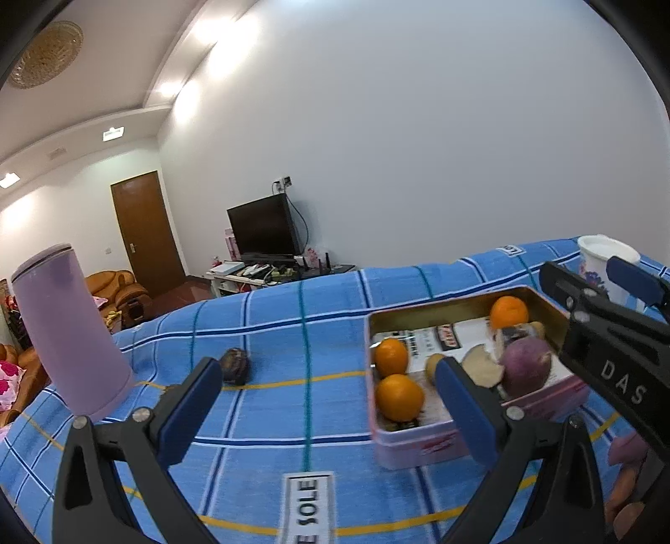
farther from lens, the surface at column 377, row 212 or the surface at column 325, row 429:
The surface at column 377, row 212
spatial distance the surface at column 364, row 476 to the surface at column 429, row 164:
128.3 cm
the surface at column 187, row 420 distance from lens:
7.0 cm
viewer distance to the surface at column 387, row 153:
119.7 cm
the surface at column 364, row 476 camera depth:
14.1 cm
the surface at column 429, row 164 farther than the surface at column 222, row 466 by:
92.3 cm
